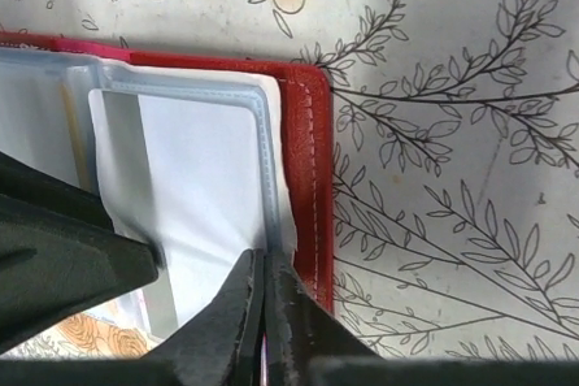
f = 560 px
Question: Along the approach axis only, how far from the fingertips to the red cover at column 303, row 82?
Answer: 1.8 cm

